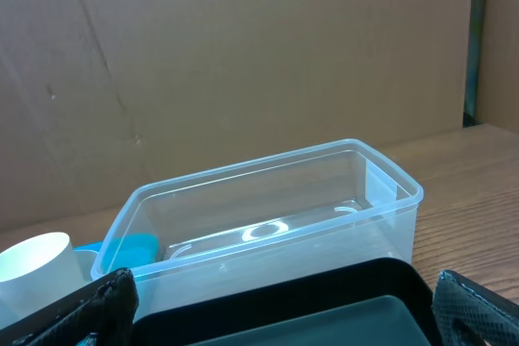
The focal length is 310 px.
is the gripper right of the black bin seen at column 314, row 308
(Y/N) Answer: N
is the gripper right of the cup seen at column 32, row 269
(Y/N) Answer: Y
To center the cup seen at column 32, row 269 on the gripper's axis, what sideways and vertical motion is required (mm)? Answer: You'd move 241 mm to the left and 136 mm down.
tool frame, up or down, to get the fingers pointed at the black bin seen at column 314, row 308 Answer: Move down.
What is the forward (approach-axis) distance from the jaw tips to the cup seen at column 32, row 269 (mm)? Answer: 156 mm along the approach axis.
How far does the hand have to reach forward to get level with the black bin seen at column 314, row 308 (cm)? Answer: I'd say 14.9 cm.
